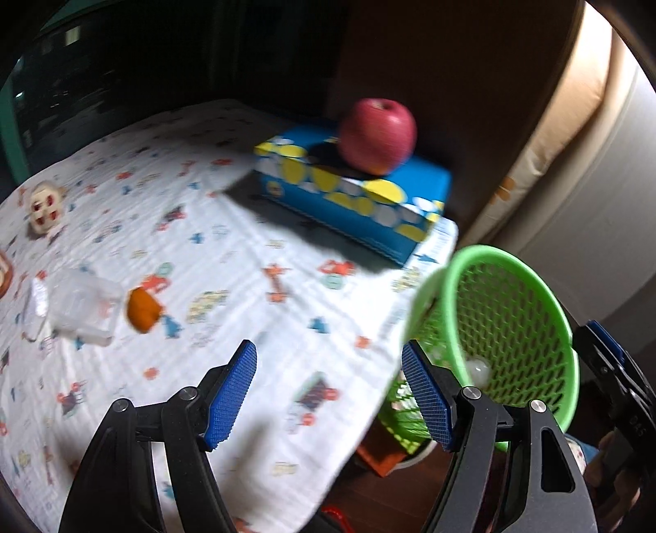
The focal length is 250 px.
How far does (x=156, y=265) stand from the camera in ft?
0.803

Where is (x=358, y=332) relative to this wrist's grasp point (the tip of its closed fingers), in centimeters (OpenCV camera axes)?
(3.0, 1.7, 10.8)

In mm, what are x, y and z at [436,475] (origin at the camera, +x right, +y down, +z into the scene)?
(376, 680, 615)

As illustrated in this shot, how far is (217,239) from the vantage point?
0.282 m

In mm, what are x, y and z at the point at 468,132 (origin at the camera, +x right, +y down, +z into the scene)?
(193, -201, 263)

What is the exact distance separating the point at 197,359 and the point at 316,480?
0.485 ft

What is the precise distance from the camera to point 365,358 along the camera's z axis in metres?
0.224

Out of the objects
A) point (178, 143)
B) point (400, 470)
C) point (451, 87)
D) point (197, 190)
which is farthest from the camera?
point (400, 470)

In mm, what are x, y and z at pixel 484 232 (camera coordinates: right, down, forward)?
(464, -137, 632)

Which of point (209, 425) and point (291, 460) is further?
point (291, 460)

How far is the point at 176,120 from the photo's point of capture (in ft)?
1.473

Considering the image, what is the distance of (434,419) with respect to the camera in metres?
0.074

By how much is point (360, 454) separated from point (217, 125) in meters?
0.766

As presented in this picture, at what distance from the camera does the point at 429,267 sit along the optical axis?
0.298 metres

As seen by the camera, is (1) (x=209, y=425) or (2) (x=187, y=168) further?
(2) (x=187, y=168)

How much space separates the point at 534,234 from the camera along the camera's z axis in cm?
46.7

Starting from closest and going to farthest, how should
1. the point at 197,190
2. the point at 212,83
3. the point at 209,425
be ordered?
the point at 209,425
the point at 197,190
the point at 212,83

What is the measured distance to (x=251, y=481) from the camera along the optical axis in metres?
0.146

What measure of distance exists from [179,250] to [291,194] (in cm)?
15.4

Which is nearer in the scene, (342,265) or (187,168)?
(342,265)

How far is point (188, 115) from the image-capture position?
47.0 centimetres

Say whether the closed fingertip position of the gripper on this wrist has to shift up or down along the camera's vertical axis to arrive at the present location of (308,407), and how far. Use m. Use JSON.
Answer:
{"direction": "down", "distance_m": 0.073}

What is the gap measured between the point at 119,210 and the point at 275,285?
0.286 metres

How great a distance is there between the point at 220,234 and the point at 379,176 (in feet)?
0.648

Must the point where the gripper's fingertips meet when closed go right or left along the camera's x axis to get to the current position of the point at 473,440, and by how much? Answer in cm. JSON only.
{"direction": "right", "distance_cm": 4.1}

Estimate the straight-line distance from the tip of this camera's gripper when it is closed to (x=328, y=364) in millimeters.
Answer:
96

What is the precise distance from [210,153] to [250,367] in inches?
16.85
